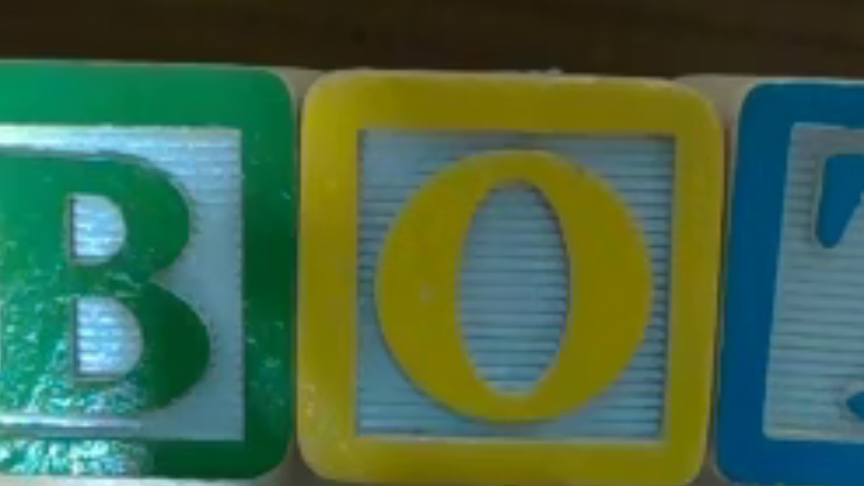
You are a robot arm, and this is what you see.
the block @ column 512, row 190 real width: 3 cm
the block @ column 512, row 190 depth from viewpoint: 8 cm
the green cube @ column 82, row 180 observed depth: 8 cm
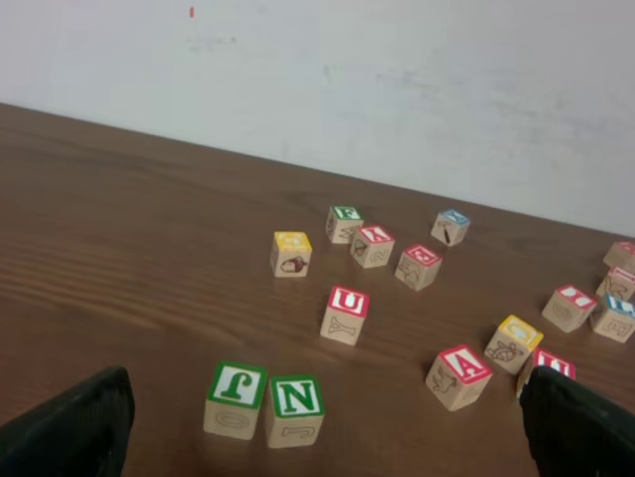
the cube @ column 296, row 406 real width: 3 cm
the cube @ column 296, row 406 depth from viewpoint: 25 cm
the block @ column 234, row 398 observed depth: 24 cm
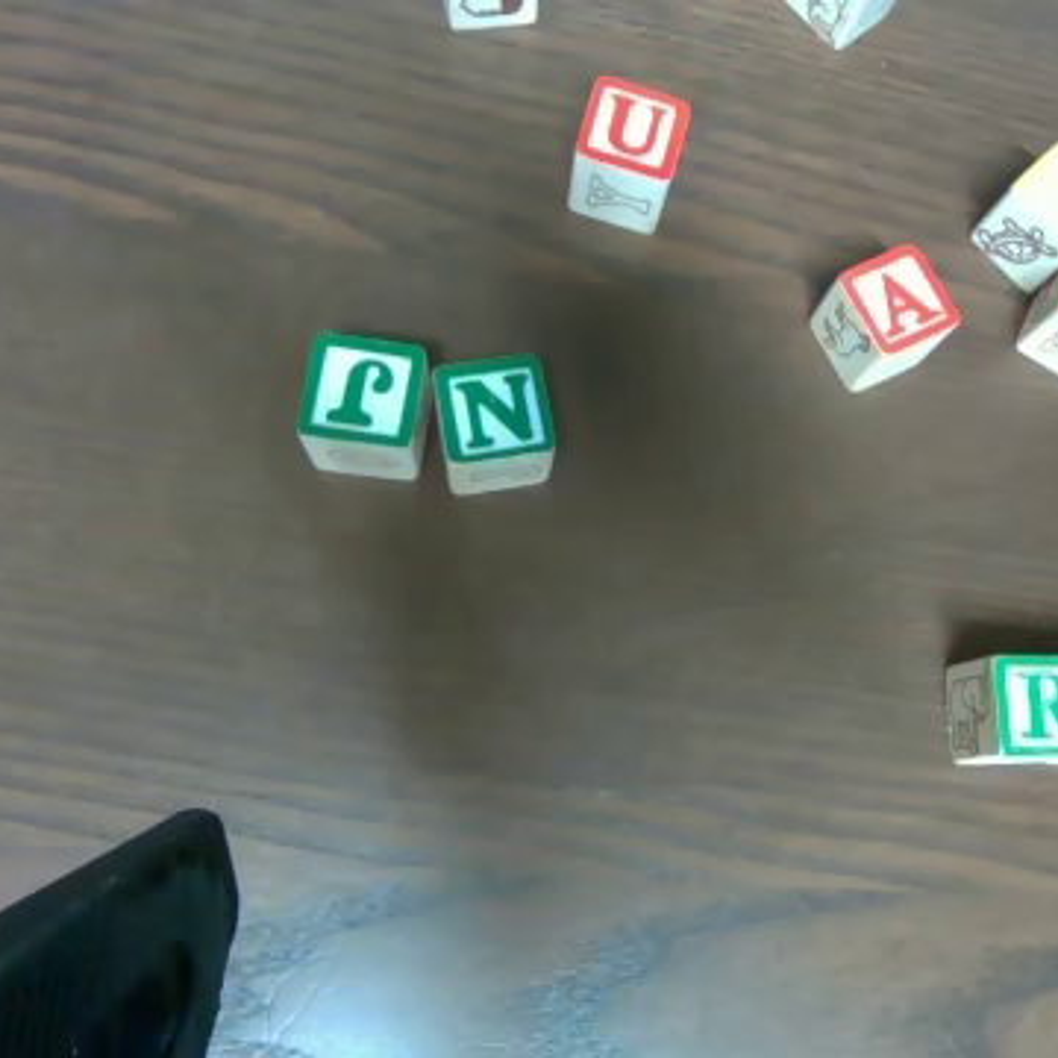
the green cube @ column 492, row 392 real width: 3 cm
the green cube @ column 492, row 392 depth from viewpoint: 26 cm
